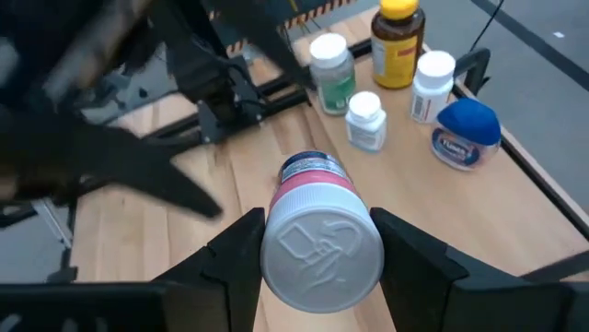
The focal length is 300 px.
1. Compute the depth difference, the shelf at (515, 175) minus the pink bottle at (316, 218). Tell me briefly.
28.3 centimetres farther.
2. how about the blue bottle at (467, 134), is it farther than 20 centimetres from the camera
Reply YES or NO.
YES
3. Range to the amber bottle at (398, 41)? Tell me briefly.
Estimated at 40.9 centimetres.
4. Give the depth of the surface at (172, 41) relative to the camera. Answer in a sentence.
I'd say 42.4 centimetres.
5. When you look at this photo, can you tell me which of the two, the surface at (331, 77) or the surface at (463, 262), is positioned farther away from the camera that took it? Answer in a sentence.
The surface at (331, 77) sits farther back.
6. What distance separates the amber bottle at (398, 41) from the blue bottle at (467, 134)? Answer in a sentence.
That's roughly 16.3 centimetres.
